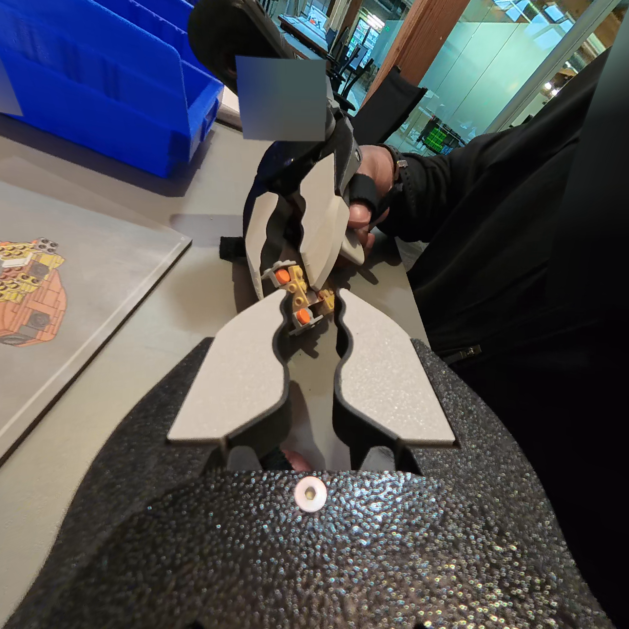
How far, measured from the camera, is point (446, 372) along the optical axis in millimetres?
80

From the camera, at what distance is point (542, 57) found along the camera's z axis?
108.80 inches

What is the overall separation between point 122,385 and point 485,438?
0.527 ft

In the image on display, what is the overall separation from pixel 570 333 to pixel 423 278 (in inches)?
7.19

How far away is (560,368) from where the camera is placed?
0.643 ft

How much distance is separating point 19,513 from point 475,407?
0.536ft

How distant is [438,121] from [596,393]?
189.49 inches

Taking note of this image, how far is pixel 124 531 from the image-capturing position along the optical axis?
44 mm

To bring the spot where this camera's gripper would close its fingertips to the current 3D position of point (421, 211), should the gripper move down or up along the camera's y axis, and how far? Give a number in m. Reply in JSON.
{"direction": "up", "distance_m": 0.126}

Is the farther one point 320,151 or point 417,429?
point 320,151

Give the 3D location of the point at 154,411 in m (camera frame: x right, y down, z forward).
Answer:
(-0.041, 0.025, 0.068)

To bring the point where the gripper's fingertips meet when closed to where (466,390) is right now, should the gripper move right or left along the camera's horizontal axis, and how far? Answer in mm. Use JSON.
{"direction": "right", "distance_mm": 44}

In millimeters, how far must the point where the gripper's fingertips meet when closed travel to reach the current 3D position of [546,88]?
4565

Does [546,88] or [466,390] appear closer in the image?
[466,390]

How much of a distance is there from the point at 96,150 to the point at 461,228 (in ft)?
1.27

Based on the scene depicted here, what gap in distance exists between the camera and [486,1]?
328.3cm

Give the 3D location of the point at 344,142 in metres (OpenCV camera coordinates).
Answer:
(0.019, -0.109, 0.168)

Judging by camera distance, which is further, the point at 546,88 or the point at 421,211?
the point at 546,88

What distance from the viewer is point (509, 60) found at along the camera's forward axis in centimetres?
293.5

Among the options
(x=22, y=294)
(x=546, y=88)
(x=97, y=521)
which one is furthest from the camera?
(x=546, y=88)

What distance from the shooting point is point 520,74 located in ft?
9.36

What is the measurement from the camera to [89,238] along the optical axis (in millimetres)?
177

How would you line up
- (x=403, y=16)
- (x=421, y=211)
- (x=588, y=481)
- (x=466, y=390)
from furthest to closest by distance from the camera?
(x=403, y=16), (x=421, y=211), (x=588, y=481), (x=466, y=390)

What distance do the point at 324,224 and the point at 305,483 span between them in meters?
0.13

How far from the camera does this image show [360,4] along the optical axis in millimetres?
3793

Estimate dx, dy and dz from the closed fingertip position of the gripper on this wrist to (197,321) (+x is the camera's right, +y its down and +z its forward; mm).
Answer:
(-80, 16, 38)

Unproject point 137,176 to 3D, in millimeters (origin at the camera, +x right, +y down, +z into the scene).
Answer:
(-161, -126, 241)
